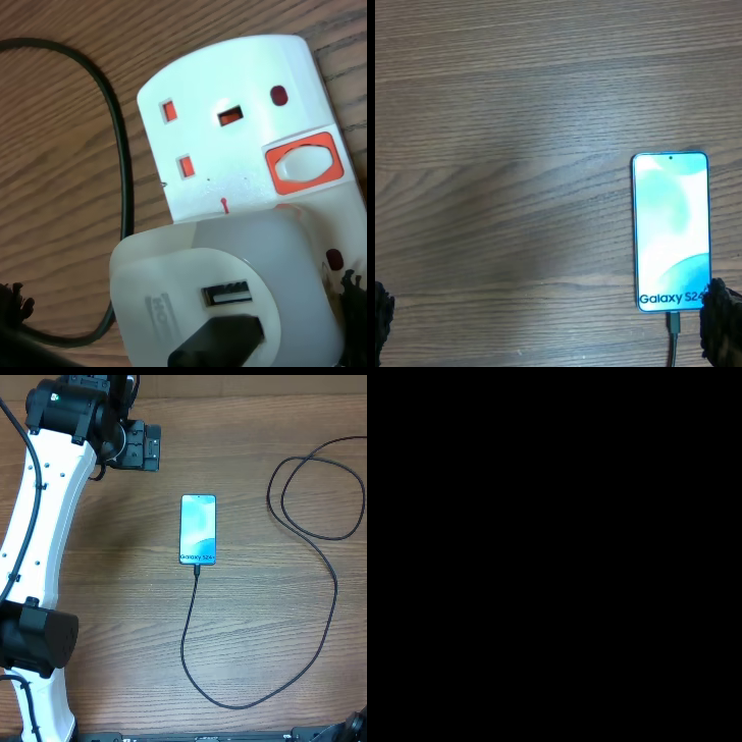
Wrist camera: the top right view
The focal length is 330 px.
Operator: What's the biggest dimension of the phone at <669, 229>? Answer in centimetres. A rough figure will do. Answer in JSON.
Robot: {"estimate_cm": 16}
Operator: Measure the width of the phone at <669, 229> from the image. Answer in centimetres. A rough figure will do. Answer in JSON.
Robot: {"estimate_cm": 7}
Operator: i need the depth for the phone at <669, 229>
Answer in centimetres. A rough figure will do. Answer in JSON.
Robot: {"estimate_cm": 33}
